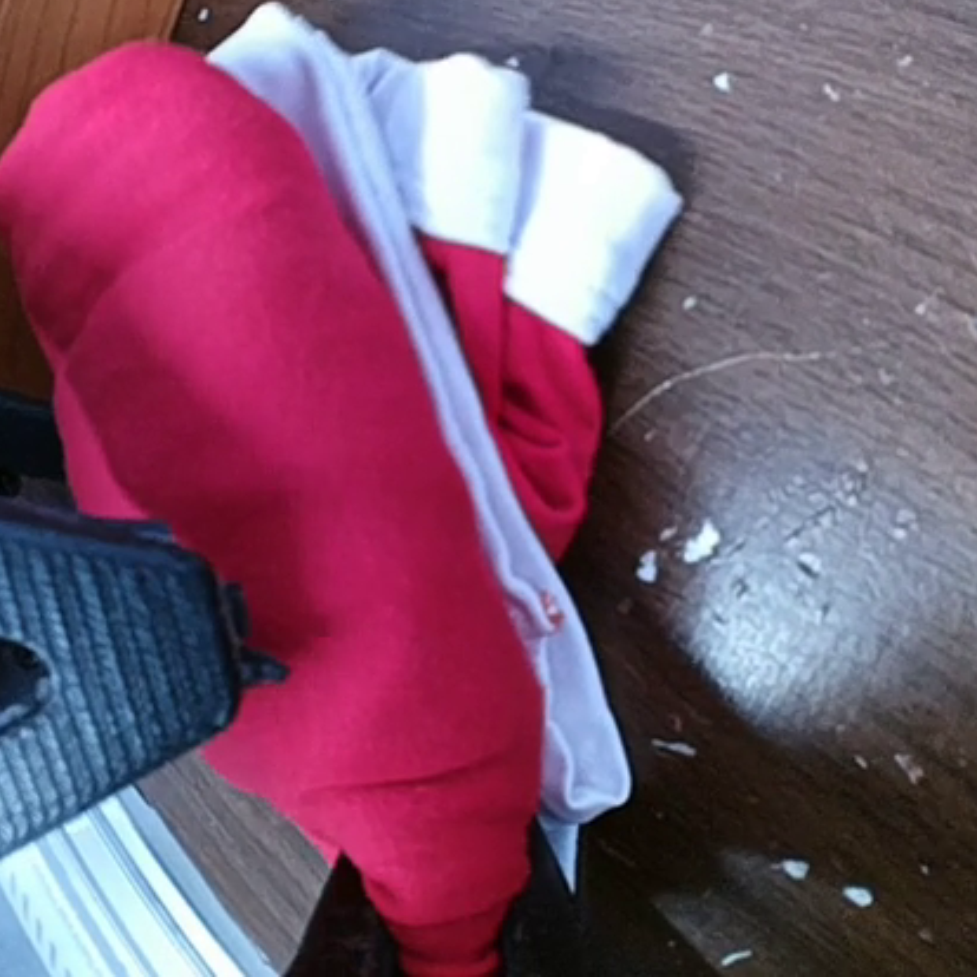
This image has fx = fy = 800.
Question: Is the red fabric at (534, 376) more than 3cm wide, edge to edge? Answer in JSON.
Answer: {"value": false}

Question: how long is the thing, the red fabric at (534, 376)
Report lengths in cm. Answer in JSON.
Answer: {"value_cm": 3}

